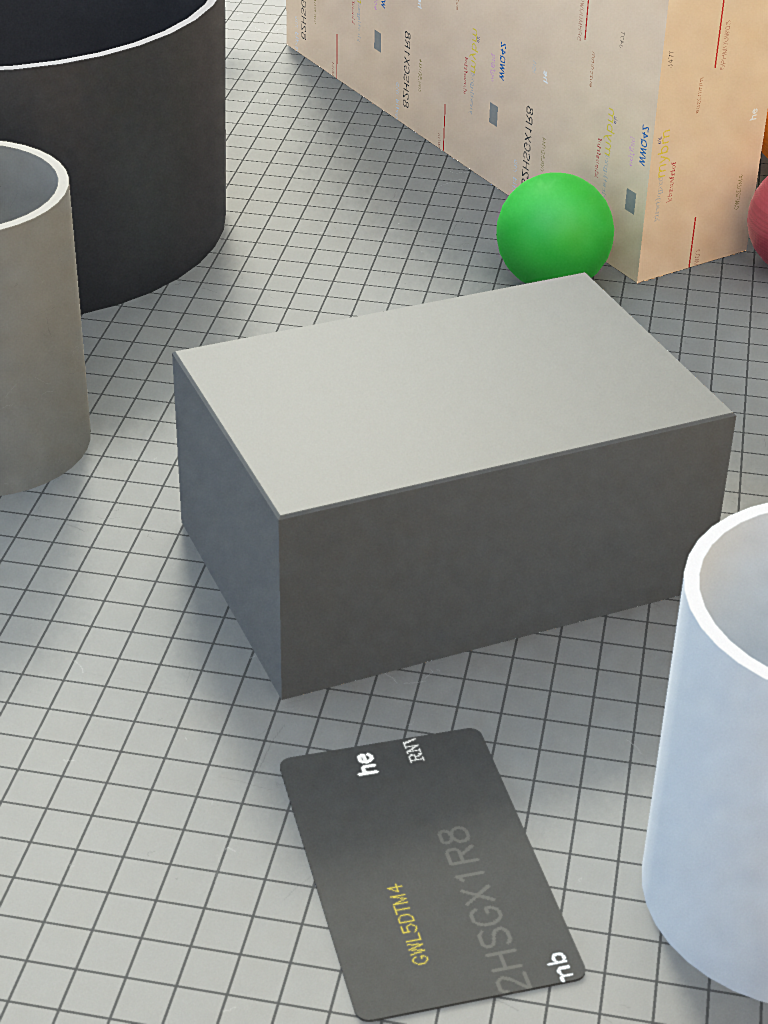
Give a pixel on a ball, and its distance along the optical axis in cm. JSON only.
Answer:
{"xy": [554, 228], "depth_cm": 64.9}

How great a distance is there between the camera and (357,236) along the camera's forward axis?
0.711 metres

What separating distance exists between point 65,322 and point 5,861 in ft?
0.587

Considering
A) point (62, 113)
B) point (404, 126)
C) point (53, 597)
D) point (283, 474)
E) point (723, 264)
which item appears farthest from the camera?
point (404, 126)

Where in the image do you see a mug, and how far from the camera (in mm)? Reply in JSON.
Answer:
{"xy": [38, 324], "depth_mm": 541}

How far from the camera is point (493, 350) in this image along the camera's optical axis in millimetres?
523

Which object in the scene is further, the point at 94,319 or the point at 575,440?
the point at 94,319

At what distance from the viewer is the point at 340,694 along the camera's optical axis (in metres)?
0.494

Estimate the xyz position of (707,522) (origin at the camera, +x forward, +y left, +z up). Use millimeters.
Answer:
(518, -91, -3)

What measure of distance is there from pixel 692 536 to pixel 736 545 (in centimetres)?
10.7

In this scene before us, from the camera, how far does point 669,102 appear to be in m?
0.645

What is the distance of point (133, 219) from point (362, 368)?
0.171m

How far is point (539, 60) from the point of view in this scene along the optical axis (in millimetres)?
695

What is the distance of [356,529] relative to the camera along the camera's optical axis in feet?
1.535

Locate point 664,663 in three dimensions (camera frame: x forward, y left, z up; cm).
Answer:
(50.7, -7.7, -4.2)

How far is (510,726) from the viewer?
1.591ft

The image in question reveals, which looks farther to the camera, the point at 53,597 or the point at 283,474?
the point at 53,597

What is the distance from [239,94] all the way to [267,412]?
1.196 feet

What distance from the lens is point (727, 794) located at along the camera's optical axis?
38.8cm
